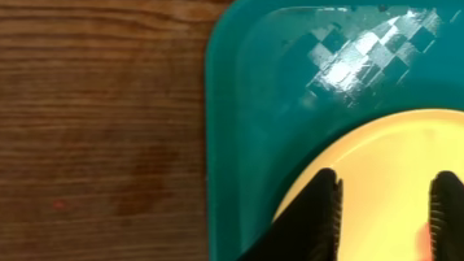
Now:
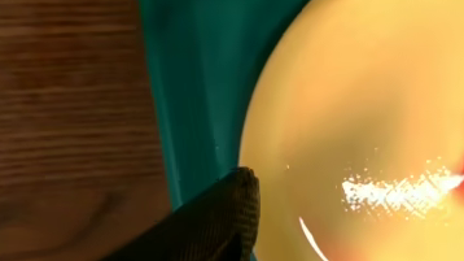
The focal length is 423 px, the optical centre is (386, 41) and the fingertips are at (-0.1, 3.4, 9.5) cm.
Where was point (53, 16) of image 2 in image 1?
[149, 167]
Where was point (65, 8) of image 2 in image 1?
[156, 162]
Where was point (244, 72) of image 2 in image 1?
[264, 204]
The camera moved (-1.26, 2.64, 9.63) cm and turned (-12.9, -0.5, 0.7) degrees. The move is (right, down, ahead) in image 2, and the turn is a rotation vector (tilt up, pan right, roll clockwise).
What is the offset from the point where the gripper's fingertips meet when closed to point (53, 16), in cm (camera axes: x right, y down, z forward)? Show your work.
Same point in image 1: (149, 167)
Lens distortion: small
Corrected for the turn = (149, 167) rotated by (12.9, 0.5, -0.7) degrees = (164, 71)
Parallax in x = 164 − 53 = 111 px
Pixels from centre = 164 − 386 = -222 px
Depth = (focal length × move right − pixels from centre × move ahead) ÷ parallax = (423 × (-1.26) − (-222) × 9.63) ÷ 111 = (-532.98 − (-2137.86)) ÷ 111 = 1604.88 ÷ 111 = 14.5 cm
Right of the camera ≈ -11.6 cm
Down from the camera ≈ -0.9 cm
Offset = (right, down, depth) − fingertips = (-11.6, -0.9, 14.5) − (-0.1, 3.4, 9.5) = (-11.5, -4.3, 5.0) cm
Between the fingers? no
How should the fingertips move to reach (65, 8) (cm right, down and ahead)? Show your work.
Same point in image 1: (156, 162)
Lens distortion: small
Corrected for the turn = (156, 162) rotated by (12.9, 0.5, -0.7) degrees = (170, 66)
Parallax in x = 170 − 65 = 105 px
Pixels from centre = 170 − 386 = -216 px
Depth = (focal length × move right − pixels from centre × move ahead) ÷ parallax = (423 × (-1.26) − (-216) × 9.63) ÷ 105 = (-532.98 − (-2080.08)) ÷ 105 = 1547.1 ÷ 105 = 14.7 cm
Right of the camera ≈ -11.3 cm
Down from the camera ≈ -1.2 cm
Offset = (right, down, depth) − fingertips = (-11.3, -1.2, 14.7) − (-0.1, 3.4, 9.5) = (-11.2, -4.6, 5.2) cm
Between the fingers? no
